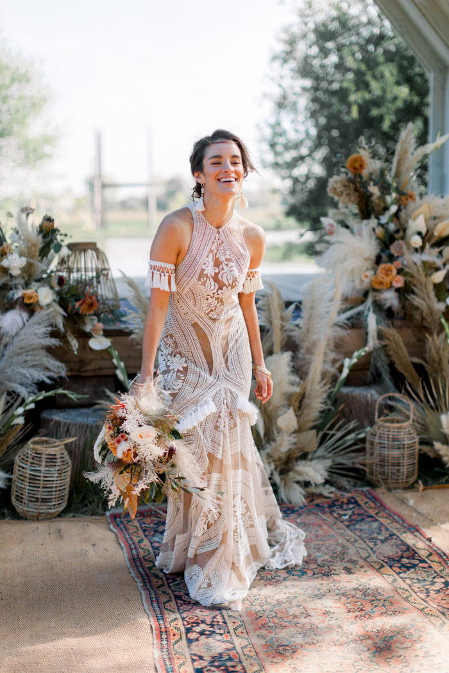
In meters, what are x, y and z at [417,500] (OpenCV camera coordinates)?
(1.03, 0.87, 3.26)

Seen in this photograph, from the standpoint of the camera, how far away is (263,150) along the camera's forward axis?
891 centimetres

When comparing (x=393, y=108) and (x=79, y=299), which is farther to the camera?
(x=393, y=108)

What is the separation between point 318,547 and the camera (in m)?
2.77

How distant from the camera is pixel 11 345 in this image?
3.29 meters

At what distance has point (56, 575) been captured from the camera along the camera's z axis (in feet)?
8.12

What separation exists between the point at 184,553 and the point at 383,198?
264 cm

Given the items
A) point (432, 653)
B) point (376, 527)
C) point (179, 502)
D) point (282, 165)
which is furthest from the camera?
point (282, 165)

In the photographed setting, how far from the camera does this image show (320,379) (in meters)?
3.56

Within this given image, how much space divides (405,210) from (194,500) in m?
2.52

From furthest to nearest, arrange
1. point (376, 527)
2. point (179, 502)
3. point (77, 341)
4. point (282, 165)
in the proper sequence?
1. point (282, 165)
2. point (77, 341)
3. point (376, 527)
4. point (179, 502)

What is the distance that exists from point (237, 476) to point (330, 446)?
1.33 metres

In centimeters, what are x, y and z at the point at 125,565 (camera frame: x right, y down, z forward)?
(-42, 96, 258)

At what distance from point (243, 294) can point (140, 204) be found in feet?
46.1

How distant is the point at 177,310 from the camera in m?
2.42

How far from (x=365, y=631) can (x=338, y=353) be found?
2.03m

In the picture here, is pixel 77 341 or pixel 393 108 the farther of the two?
pixel 393 108

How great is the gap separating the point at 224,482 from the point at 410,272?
6.88 feet

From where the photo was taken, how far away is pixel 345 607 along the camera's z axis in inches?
89.3

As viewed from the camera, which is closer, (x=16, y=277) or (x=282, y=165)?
(x=16, y=277)

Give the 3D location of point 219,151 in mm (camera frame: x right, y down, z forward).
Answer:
(-18, -687, 2277)

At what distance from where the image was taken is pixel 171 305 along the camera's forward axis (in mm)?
2436

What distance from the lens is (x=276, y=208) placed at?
44.1 ft
